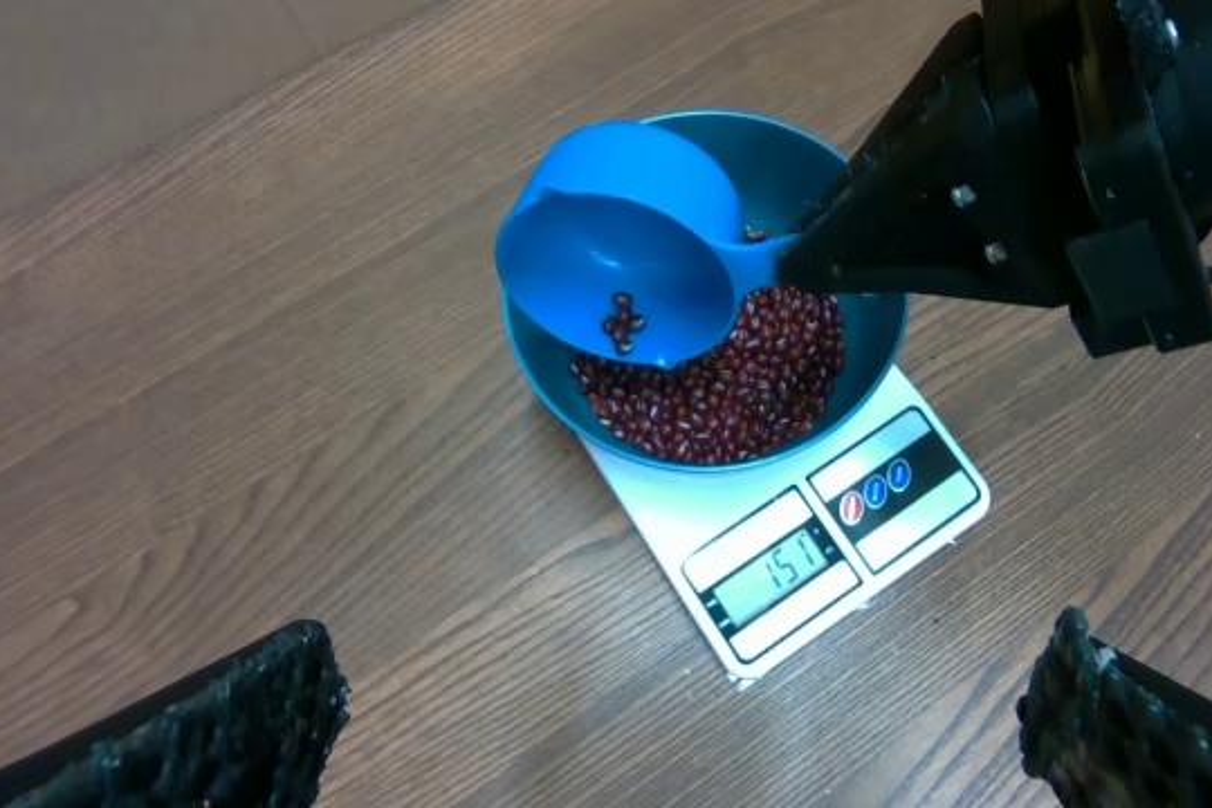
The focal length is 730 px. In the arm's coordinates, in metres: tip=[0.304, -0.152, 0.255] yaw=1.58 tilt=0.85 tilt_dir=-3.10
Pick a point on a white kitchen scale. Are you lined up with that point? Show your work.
White kitchen scale: at (874, 506)
Going straight down, the gripper lands at: (707, 694)
Error right in the picture ≈ 0.079 m
Error up in the picture ≈ 0.084 m
Picture right, in the arm's axes = (cos(yaw), sin(yaw)) = (cos(1.58), sin(1.58)) = (-0.009, 1.000)
Picture up, in the arm's axes = (-sin(yaw), cos(yaw)) = (-1.000, -0.009)
Move = error right × picture right + error up × picture up = 0.079 × (-0.009, 1.000) + 0.084 × (-1.000, -0.009) = (-0.085, 0.078) m
New position = tip + move = (0.304, -0.152) + (-0.085, 0.078) = (0.219, -0.074) m
Distance to move = √((-0.085)² + 0.078²) = 0.115 m
Lined up (within 0.02 m)? 0.115 ≥ 0.02, so no
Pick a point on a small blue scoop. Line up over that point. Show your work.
Small blue scoop: at (616, 259)
Going straight down, the gripper lands at: (707, 694)
Error right in the picture ≈ -0.033 m
Error up in the picture ≈ 0.145 m
Picture right, in the arm's axes = (cos(yaw), sin(yaw)) = (cos(1.58), sin(1.58)) = (-0.009, 1.000)
Picture up, in the arm's axes = (-sin(yaw), cos(yaw)) = (-1.000, -0.009)
Move = error right × picture right + error up × picture up = -0.033 × (-0.009, 1.000) + 0.145 × (-1.000, -0.009) = (-0.145, -0.034) m
New position = tip + move = (0.304, -0.152) + (-0.145, -0.034) = (0.159, -0.186) m
Distance to move = √((-0.145)² + (-0.034)²) = 0.149 m
Lined up before the move (within 0.02 m)? 0.149 ≥ 0.02, so no
